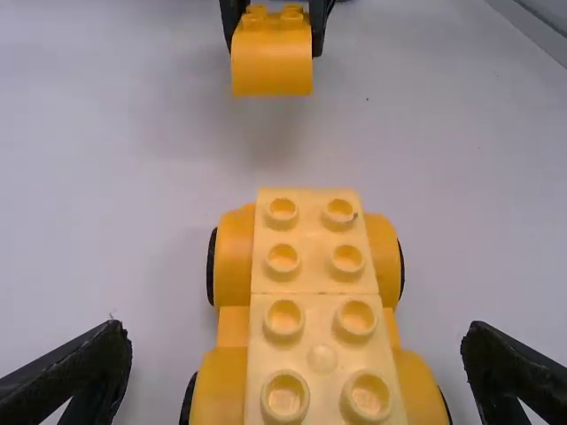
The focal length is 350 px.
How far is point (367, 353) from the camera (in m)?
0.075
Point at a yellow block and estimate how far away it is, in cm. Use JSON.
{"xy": [270, 50], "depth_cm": 13.6}
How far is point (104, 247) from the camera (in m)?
0.136
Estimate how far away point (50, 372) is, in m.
0.066
